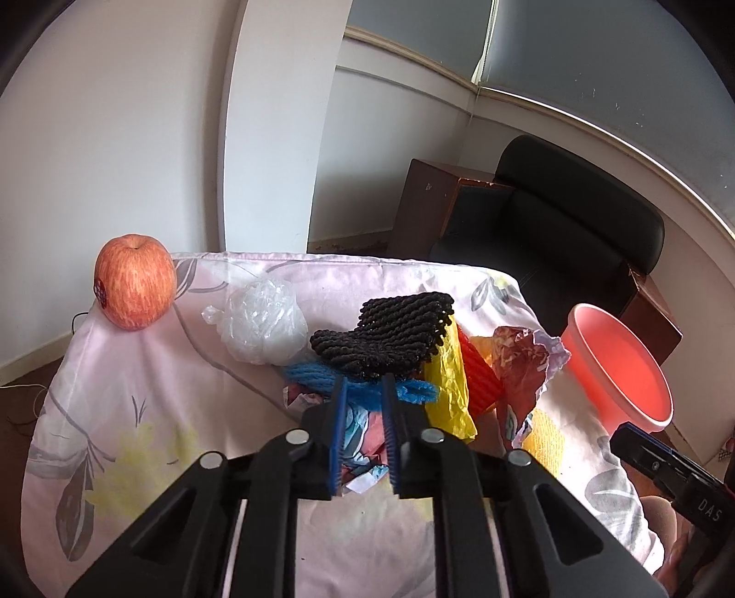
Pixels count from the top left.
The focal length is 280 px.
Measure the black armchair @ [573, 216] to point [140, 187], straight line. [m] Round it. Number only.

1.46

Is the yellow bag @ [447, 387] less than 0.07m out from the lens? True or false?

False

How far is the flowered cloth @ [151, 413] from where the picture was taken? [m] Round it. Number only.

0.14

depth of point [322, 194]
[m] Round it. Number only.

1.08

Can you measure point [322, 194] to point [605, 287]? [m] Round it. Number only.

1.17

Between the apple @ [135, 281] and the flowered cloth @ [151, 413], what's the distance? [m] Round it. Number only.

0.10

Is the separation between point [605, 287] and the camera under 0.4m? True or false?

False

